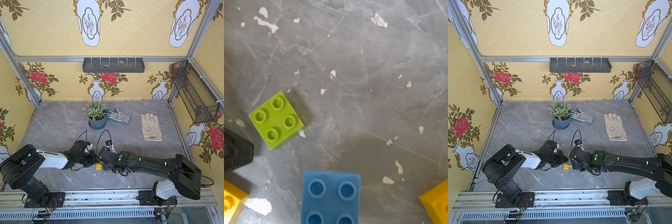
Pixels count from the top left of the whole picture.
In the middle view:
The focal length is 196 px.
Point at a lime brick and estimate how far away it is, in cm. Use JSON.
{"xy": [276, 119], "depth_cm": 15.2}
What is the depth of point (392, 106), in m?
0.170
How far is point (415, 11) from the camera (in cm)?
17.5
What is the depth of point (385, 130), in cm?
16.9
